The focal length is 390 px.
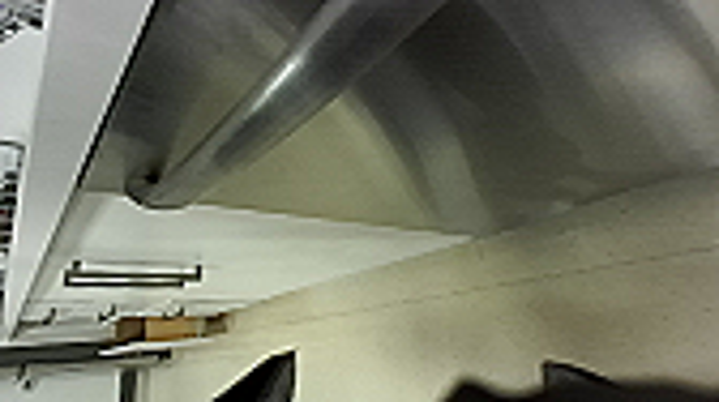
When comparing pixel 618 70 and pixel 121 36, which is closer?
pixel 121 36

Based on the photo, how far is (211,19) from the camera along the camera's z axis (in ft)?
0.650

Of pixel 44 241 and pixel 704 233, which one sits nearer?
pixel 44 241

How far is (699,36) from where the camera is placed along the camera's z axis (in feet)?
0.910

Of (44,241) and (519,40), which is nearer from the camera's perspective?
(519,40)

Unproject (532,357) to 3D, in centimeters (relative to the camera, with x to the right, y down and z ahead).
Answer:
(36.5, 32.8, 81.0)

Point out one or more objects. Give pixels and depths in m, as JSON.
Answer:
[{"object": "speckled floor", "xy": [515, 305], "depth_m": 0.850}, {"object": "round bar handle", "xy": [284, 91], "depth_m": 0.177}]

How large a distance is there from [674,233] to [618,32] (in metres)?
0.577

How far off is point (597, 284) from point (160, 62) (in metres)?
0.809

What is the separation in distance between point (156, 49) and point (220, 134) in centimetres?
5.9

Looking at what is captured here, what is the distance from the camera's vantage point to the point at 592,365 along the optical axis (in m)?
0.732

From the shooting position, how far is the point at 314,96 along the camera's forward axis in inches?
6.96

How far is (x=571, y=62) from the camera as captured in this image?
0.282m

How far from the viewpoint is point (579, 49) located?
0.271 metres

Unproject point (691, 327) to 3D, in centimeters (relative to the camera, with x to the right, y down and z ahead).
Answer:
(54.9, 20.9, 63.8)

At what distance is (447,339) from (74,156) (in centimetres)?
87.6

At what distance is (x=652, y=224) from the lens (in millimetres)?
693

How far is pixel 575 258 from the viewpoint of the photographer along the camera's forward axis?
2.544 ft
